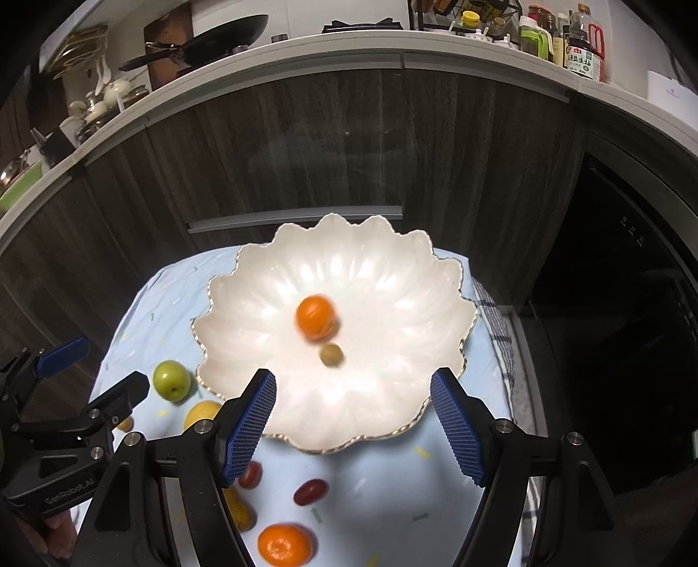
(1) How broad is the small orange at (316,319)?
a) 0.041 m
b) 0.075 m
c) 0.136 m
Solution: a) 0.041 m
(2) Is the white scalloped bowl or the lemon at (204,410) the nearer one?
a) the lemon
b) the white scalloped bowl
Solution: a) the lemon
(3) Checking: how far is the small orange at (316,319) from my camera right now?
a) 0.270 m
b) 0.166 m
Solution: a) 0.270 m
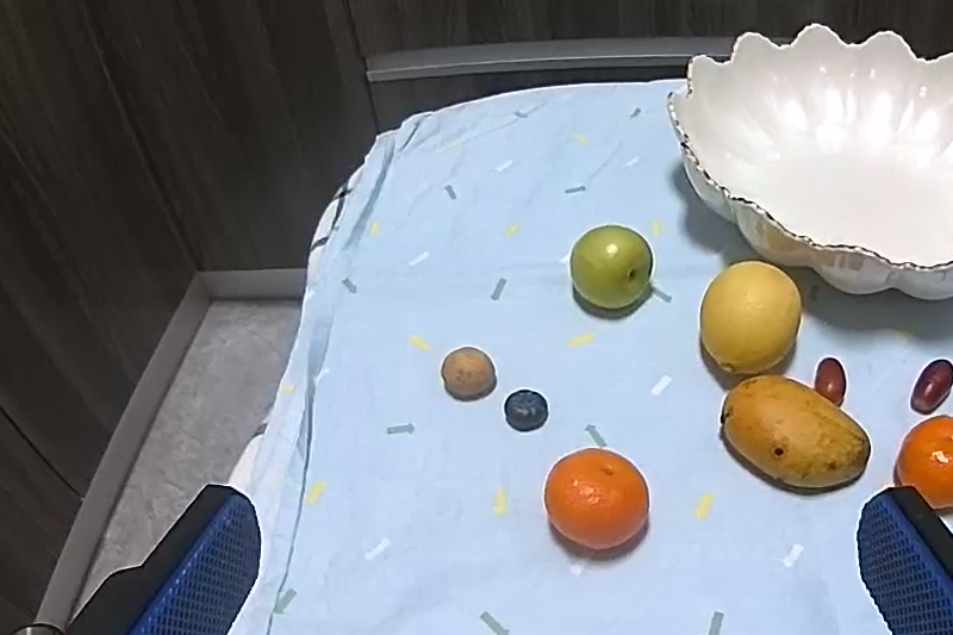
(4) How broad is the green apple?
a) 0.190 m
b) 0.095 m
c) 0.047 m
d) 0.024 m
Solution: c) 0.047 m
(5) Is the white scalloped bowl or the blueberry the nearer one?
a) the white scalloped bowl
b) the blueberry
Solution: b) the blueberry
(6) Checking: how far is the green apple from my camera right now?
a) 0.412 m
b) 0.219 m
Solution: a) 0.412 m
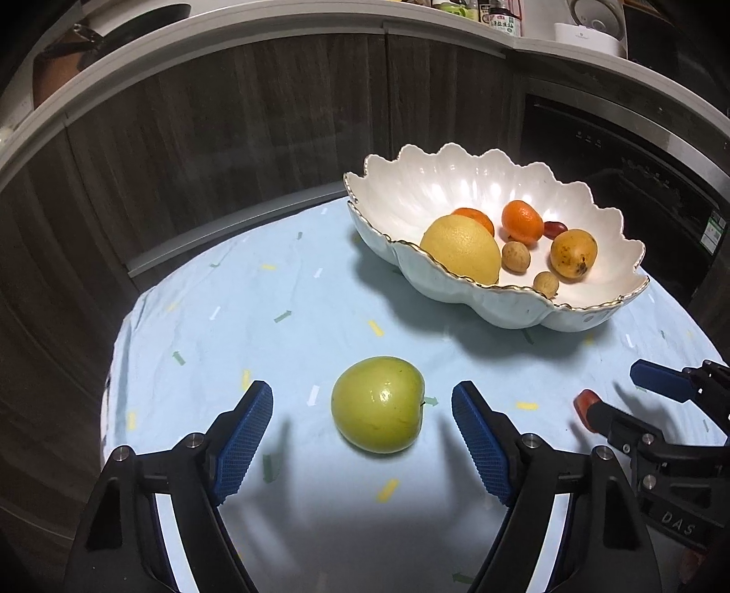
(7) Is the green apple or the tangerine at (520,219) the nearer one?
a) the tangerine
b) the green apple
Solution: b) the green apple
(8) Checking: how far is the black appliance at (561,132) from my camera right now?
a) 0.450 m
b) 0.773 m
Solution: a) 0.450 m
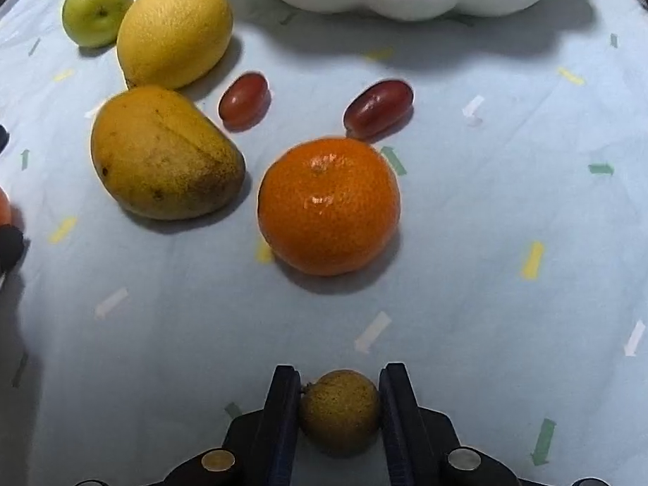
(9) Checking: how far is the small orange at (330,193) from my camera right now?
a) 0.261 m
b) 0.125 m
Solution: b) 0.125 m
